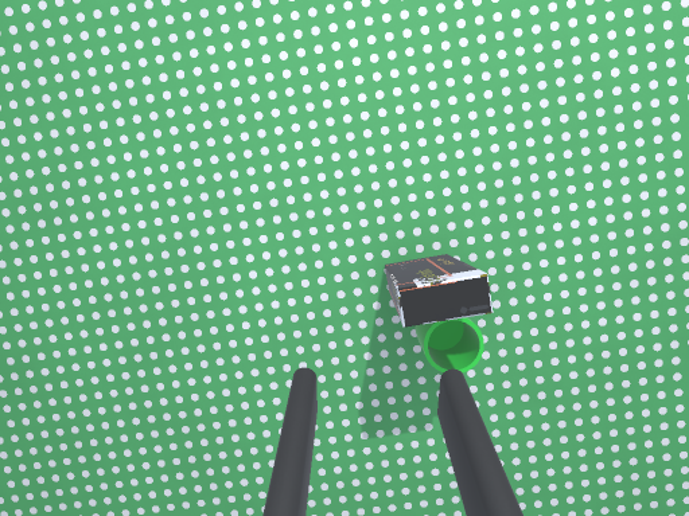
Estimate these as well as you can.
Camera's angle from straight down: 7°
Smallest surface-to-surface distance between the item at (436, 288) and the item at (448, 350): 0.4 inches
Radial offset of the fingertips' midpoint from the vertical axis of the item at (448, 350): 1.7 inches
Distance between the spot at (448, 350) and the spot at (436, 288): 3.7 inches
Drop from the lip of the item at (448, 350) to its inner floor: 1.3 inches
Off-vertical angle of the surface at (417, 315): 90°
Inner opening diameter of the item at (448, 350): 1.1 inches
